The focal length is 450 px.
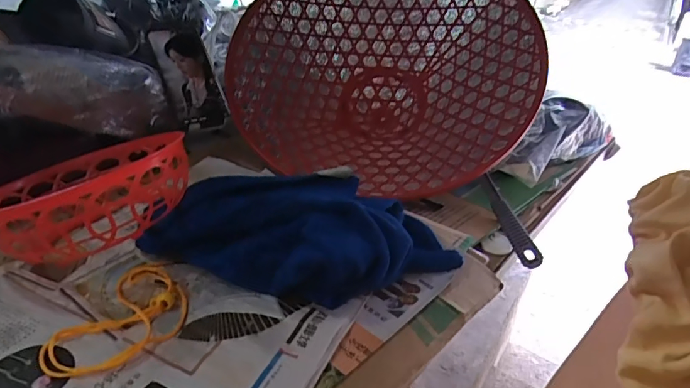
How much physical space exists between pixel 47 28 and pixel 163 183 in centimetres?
35.7

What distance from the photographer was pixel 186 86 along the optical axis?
2.075 feet

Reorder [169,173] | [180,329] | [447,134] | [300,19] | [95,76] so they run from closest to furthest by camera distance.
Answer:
1. [180,329]
2. [169,173]
3. [95,76]
4. [447,134]
5. [300,19]

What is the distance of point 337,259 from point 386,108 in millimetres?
456

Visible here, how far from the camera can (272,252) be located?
370 millimetres

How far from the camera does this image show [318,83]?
699 millimetres

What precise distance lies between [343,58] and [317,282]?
466 millimetres

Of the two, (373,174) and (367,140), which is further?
(367,140)

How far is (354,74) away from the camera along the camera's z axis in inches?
28.55

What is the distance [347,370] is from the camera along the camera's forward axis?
0.32m

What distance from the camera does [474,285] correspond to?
0.41m

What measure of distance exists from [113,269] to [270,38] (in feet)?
1.36

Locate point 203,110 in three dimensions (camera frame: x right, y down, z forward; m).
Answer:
(-0.199, -0.118, 0.628)

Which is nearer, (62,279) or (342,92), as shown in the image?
(62,279)

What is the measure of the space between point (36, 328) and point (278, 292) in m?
0.17

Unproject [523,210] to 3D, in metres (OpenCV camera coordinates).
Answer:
(0.244, 0.023, 0.608)

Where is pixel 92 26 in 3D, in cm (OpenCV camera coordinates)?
(-32.8, -21.8, 57.9)

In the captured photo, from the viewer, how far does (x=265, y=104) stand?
633mm

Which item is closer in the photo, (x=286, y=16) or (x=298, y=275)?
(x=298, y=275)

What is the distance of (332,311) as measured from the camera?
1.180 ft

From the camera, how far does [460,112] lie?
2.084 ft

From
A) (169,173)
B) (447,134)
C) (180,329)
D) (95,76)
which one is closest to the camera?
(180,329)

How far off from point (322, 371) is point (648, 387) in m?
0.20
